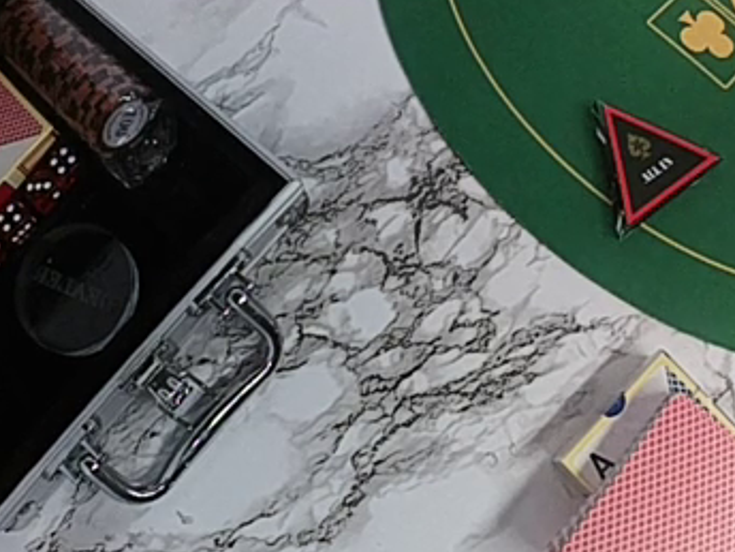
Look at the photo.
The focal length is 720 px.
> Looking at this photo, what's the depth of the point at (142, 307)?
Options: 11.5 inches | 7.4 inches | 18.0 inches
11.5 inches
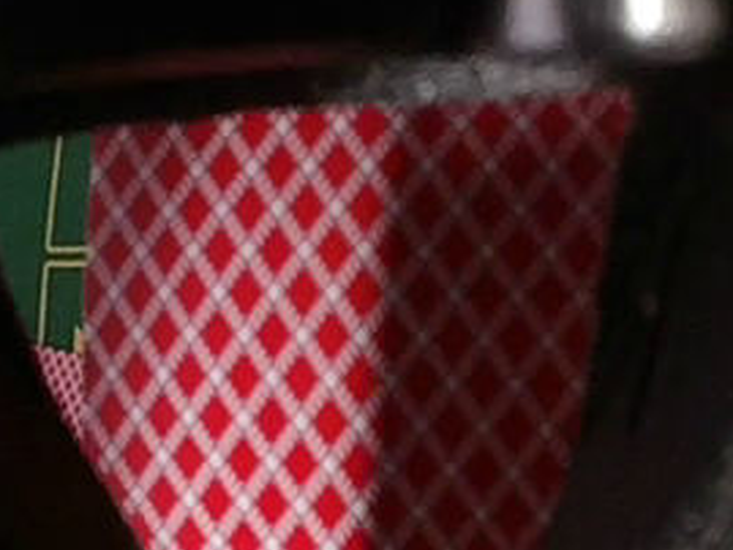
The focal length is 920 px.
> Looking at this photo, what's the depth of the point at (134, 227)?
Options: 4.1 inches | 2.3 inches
2.3 inches
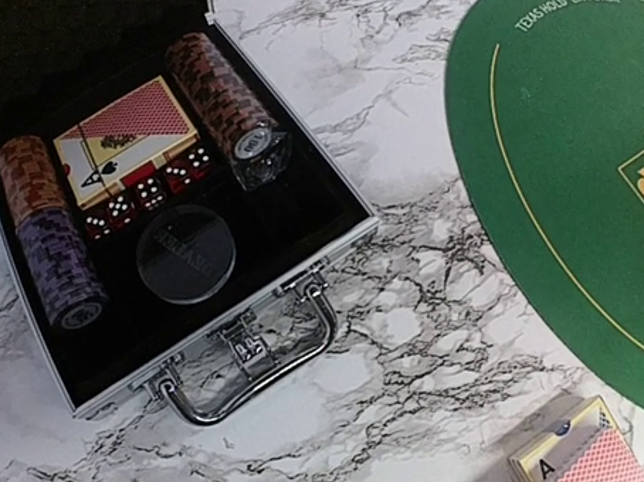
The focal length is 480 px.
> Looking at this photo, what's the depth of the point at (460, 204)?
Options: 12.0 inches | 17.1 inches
12.0 inches
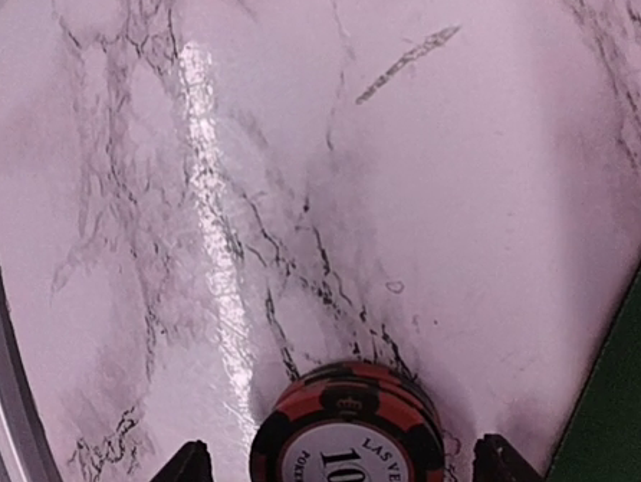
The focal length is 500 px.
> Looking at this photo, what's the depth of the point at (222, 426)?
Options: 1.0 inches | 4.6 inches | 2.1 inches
4.6 inches
